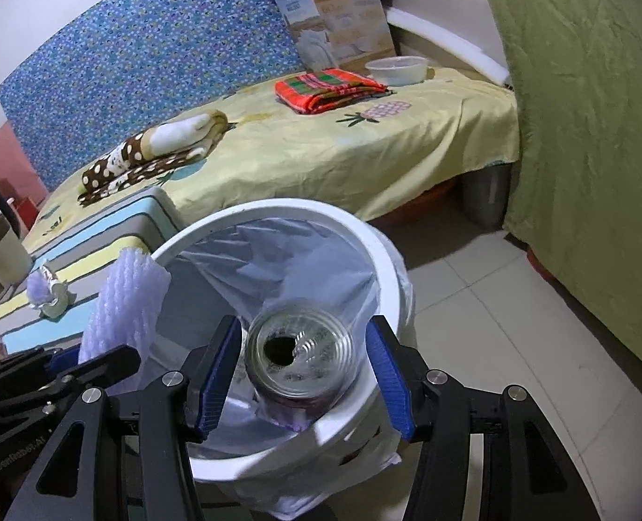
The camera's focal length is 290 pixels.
Tell me whether the point at (117, 351) is closer to the camera than the point at (374, 85). Write 1 for yes and 0 for no. 1
Distance of the point at (106, 382) relative to the point at (139, 81)? Reply in plain English. I get 58.9 inches.
Distance, the point at (117, 351) to the point at (120, 97)? Reply in plain English. About 59.3 inches, straight-line.
